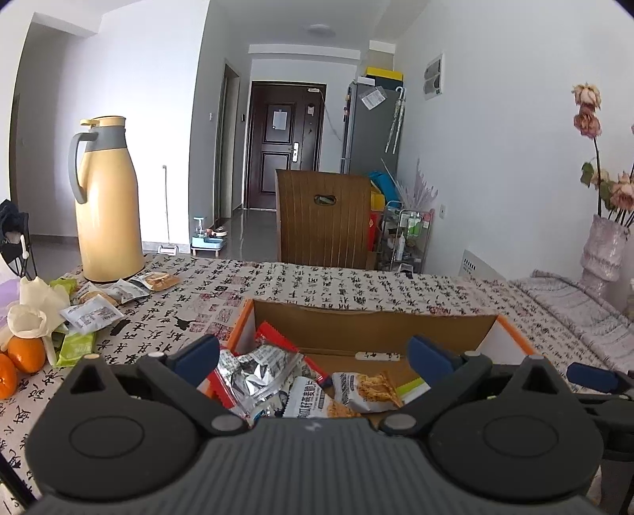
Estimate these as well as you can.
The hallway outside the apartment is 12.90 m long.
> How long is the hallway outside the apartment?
The hallway outside the apartment is 12.90 m long.
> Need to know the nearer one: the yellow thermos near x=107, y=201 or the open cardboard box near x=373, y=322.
The open cardboard box
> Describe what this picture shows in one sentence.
A gripper is held over a patterned tablecloth with a box of snack packets, a yellow jug and some orange fruit on it, with a wooden chair, a grey fridge and a door in the room behind.
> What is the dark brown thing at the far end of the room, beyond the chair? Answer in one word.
Door
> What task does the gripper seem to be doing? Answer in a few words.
Handling packaged snacks
